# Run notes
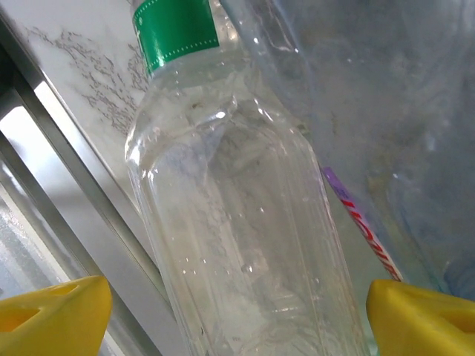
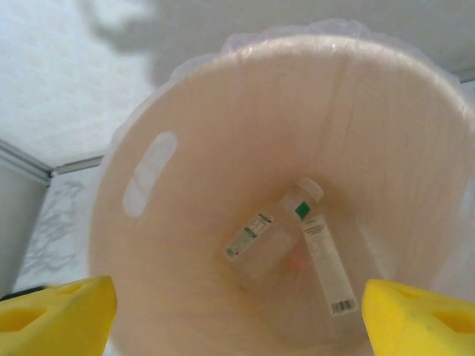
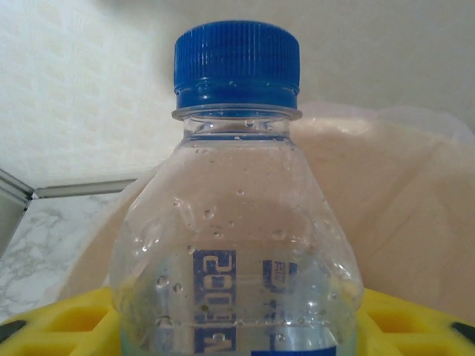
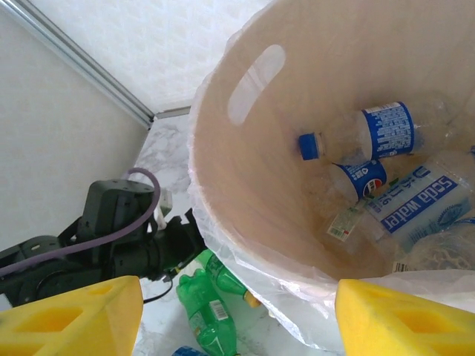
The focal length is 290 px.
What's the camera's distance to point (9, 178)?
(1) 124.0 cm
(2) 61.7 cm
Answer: (2) 61.7 cm
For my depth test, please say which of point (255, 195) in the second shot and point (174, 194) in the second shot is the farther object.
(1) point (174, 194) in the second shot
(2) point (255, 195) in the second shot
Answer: (2) point (255, 195) in the second shot
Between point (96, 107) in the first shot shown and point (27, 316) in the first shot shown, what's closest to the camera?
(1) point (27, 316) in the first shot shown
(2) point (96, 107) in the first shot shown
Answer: (1) point (27, 316) in the first shot shown
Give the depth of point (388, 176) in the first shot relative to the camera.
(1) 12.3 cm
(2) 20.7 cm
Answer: (1) 12.3 cm
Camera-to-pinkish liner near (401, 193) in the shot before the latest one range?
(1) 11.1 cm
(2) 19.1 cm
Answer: (2) 19.1 cm
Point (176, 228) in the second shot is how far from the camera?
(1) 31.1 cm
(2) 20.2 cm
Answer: (1) 31.1 cm
